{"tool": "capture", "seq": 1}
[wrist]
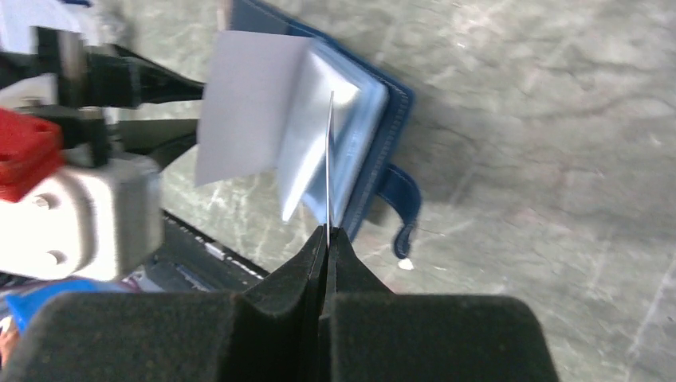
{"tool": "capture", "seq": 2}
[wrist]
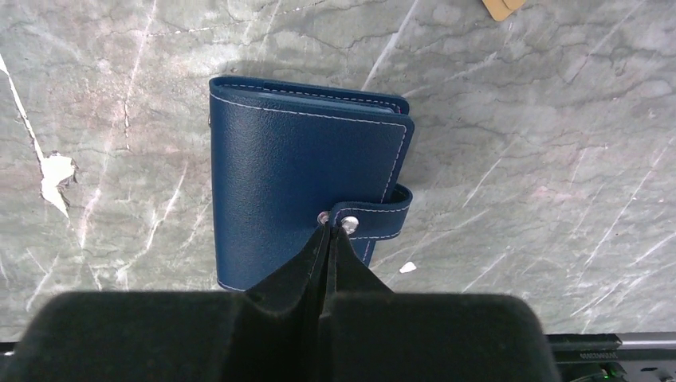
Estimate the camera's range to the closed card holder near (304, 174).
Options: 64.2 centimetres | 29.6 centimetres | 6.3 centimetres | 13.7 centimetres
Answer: 13.7 centimetres
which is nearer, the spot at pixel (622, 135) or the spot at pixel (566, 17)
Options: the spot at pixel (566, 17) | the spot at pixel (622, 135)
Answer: the spot at pixel (566, 17)
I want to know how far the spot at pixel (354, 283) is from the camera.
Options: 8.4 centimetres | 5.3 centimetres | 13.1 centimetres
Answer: 8.4 centimetres
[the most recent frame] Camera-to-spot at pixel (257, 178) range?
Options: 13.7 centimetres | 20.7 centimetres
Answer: 13.7 centimetres
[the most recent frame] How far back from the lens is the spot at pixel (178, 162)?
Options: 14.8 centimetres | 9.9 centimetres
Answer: 14.8 centimetres
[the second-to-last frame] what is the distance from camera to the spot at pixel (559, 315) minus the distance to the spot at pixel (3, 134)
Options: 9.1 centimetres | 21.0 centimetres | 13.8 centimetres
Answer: 9.1 centimetres
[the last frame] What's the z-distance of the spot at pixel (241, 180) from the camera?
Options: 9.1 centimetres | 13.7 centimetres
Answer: 13.7 centimetres
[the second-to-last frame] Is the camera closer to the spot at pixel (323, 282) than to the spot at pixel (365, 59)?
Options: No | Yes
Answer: Yes
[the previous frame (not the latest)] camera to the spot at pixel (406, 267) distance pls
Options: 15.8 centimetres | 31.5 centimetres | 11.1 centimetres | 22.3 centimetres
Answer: 22.3 centimetres
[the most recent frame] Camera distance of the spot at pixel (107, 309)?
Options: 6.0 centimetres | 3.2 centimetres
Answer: 3.2 centimetres
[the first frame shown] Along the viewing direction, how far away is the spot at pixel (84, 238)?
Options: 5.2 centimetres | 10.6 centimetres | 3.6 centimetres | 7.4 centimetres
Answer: 10.6 centimetres
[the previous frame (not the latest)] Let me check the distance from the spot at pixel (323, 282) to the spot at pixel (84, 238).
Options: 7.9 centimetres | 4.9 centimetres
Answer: 7.9 centimetres
